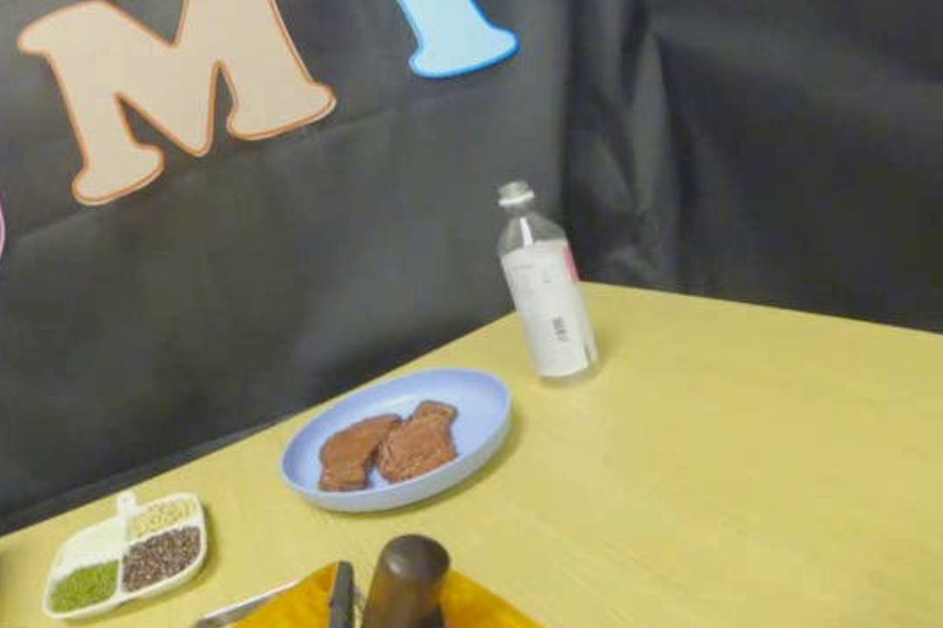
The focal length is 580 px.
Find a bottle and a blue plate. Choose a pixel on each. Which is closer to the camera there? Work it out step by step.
Bottle: at (531, 248), depth ≈ 47.7 cm
Blue plate: at (469, 390), depth ≈ 53.0 cm
Depths: 47.7 < 53.0
Closer to the camera: bottle
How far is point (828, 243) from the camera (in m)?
0.760
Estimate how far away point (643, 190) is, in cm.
86.1
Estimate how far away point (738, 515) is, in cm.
27.7
